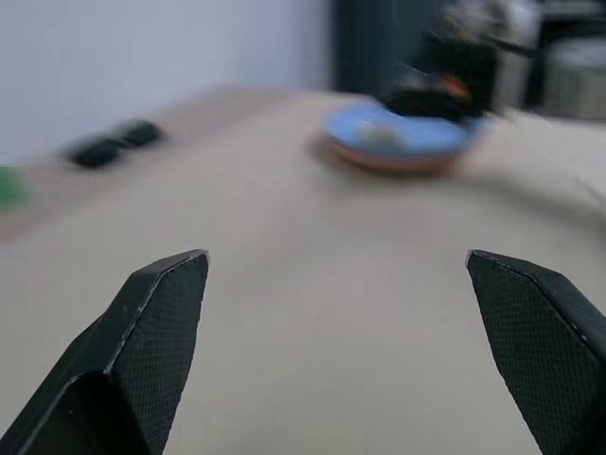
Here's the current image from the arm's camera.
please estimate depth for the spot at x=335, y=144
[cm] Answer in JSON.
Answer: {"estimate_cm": 43.8}
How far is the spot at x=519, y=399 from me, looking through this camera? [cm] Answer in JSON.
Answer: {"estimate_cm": 7.7}
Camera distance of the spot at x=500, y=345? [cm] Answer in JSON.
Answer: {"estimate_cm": 8.5}
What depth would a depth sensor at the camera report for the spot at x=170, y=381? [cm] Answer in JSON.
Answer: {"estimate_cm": 7.4}
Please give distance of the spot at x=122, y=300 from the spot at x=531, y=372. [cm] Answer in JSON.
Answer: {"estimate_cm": 8.0}
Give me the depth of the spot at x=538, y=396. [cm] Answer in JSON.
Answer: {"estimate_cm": 7.1}
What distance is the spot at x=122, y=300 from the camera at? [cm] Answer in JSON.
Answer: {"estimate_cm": 6.8}
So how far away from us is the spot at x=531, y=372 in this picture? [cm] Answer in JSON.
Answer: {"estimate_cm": 7.3}
